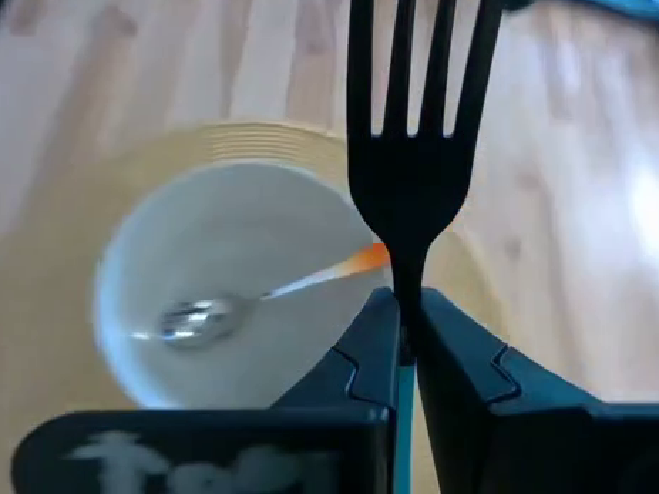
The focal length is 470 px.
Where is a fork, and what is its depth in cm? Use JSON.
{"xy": [409, 171], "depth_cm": 9.8}
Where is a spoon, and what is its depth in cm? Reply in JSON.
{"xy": [197, 322], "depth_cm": 30.6}
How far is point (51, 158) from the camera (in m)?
0.330
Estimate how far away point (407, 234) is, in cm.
9.9
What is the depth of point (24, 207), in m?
0.312
